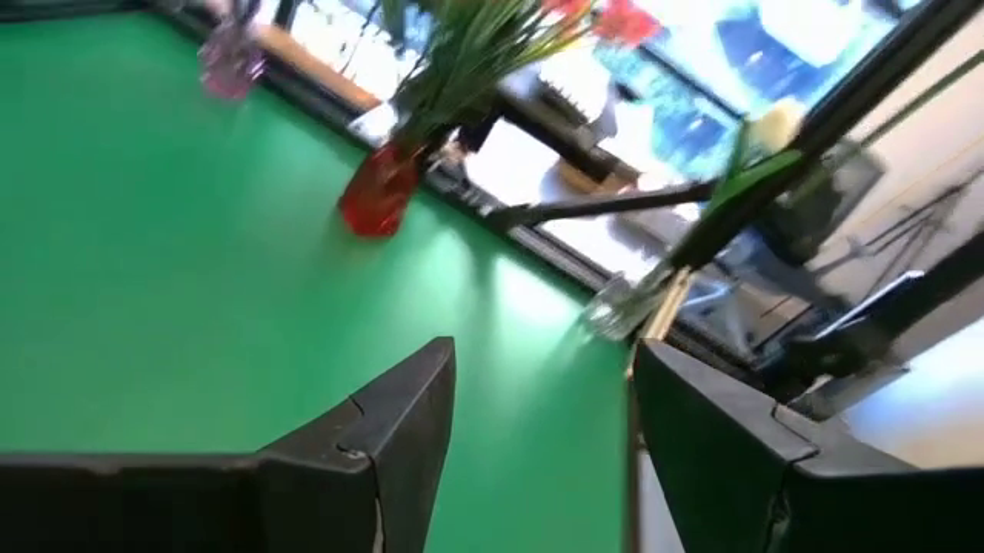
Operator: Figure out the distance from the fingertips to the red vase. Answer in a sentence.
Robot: It's 16.6 in.
